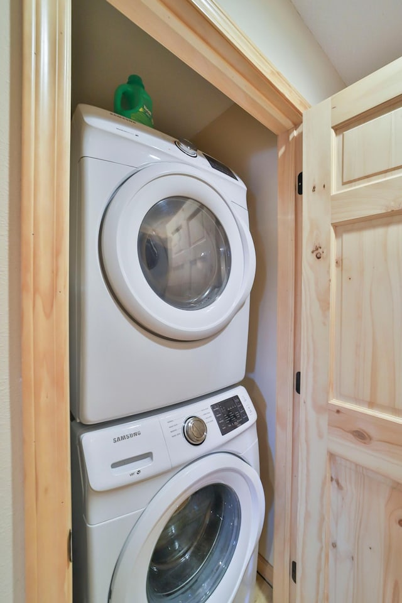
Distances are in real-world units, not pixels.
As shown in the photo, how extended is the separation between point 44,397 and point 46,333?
4.0 inches

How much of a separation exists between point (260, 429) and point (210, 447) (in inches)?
19.7

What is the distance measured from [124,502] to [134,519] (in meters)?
0.06

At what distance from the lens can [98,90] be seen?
100cm

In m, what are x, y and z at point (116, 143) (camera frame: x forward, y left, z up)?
(0.63, 0.23, 0.42)

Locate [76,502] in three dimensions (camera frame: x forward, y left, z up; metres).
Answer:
(0.58, 0.30, -0.49)

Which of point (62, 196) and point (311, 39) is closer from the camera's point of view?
point (62, 196)

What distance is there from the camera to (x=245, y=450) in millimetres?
820

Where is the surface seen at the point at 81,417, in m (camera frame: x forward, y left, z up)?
(0.58, 0.29, -0.28)

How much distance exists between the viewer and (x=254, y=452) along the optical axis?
852 mm

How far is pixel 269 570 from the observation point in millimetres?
1066

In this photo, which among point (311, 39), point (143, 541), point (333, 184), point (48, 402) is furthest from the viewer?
point (311, 39)

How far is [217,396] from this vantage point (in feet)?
2.76

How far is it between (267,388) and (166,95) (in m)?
1.40

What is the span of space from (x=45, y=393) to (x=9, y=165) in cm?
34

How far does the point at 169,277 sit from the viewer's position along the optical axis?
0.79 metres

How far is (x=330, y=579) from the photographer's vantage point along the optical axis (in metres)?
0.76

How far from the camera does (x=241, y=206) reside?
0.95m

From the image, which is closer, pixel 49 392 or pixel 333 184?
pixel 49 392

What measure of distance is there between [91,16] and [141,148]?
1.64ft

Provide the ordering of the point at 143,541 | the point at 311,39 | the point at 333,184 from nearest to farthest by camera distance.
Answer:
the point at 143,541 < the point at 333,184 < the point at 311,39

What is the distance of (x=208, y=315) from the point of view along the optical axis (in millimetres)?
759
